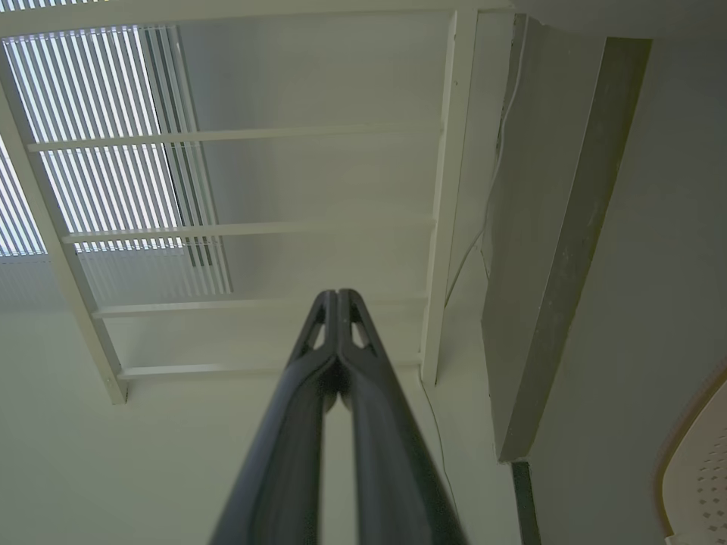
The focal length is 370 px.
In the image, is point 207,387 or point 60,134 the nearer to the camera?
point 60,134

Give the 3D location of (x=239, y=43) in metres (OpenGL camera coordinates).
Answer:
(-0.280, 0.522, -0.802)

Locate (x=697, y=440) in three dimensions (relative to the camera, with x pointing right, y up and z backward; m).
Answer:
(0.333, -0.168, -0.383)

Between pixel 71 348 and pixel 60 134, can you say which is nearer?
pixel 60 134

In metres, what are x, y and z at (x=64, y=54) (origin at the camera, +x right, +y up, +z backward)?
(-0.612, 0.452, -0.673)

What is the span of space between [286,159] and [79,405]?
2.939ft

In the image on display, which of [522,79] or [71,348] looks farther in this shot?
[71,348]

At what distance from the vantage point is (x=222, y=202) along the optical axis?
970 mm

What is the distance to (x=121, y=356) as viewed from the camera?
38.54 inches

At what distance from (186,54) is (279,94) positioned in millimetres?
226

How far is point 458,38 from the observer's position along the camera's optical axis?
24.68 inches

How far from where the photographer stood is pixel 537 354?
2.648 feet

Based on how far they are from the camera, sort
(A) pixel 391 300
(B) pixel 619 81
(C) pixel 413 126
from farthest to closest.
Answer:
(A) pixel 391 300 > (C) pixel 413 126 > (B) pixel 619 81

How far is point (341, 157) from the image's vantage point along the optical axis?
951mm

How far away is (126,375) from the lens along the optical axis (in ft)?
3.05

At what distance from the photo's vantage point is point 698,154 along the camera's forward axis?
0.49 m

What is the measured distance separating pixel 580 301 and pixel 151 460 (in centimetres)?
107.7

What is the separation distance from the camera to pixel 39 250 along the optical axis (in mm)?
1011

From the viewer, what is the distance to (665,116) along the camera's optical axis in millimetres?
533

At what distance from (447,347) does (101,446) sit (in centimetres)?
97.5

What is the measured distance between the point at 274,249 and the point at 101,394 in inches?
25.24

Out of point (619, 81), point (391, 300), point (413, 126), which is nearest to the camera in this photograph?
point (619, 81)

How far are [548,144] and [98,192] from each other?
0.96 m
